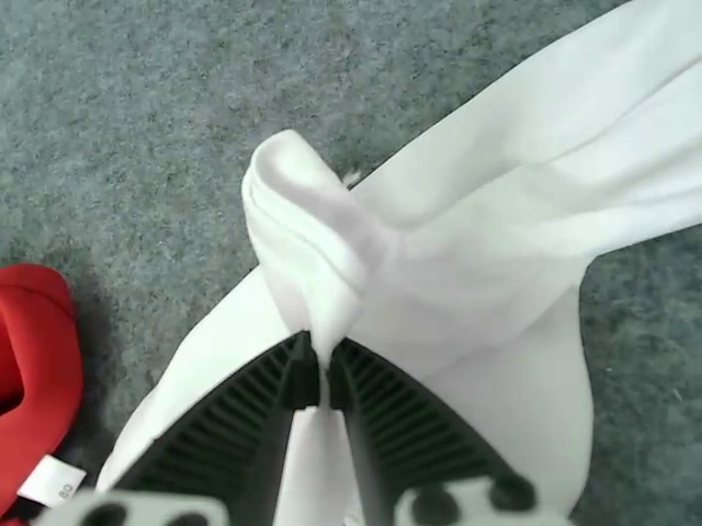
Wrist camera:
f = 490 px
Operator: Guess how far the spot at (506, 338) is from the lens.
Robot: Roughly 16.3cm
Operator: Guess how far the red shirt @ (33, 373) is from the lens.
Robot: Roughly 16.9cm
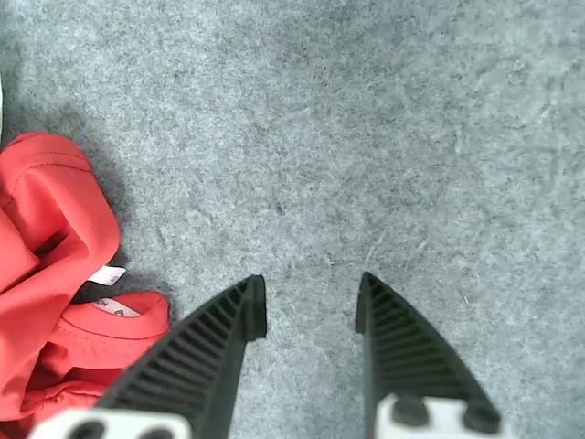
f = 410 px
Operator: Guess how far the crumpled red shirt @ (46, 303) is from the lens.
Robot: Roughly 21.2cm
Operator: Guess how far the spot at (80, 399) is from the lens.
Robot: Roughly 23.5cm
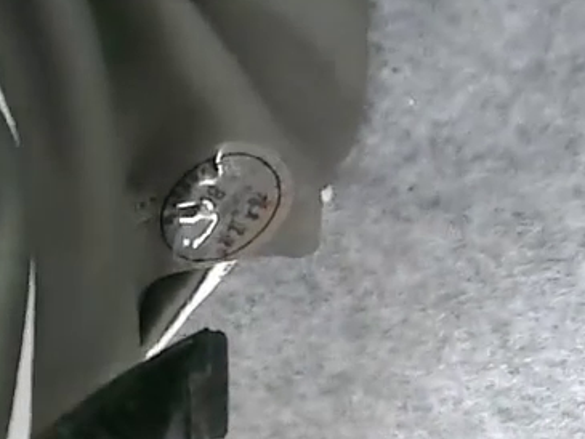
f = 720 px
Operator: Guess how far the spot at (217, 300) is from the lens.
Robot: Roughly 20.3cm
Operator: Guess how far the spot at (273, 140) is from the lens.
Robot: Roughly 15.6cm
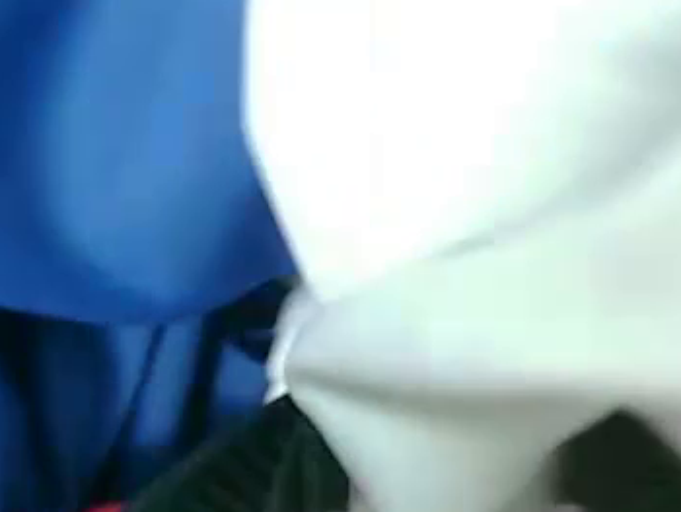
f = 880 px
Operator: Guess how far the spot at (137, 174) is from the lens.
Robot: Roughly 11.4cm
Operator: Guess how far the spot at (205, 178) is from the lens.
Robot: Roughly 11.5cm
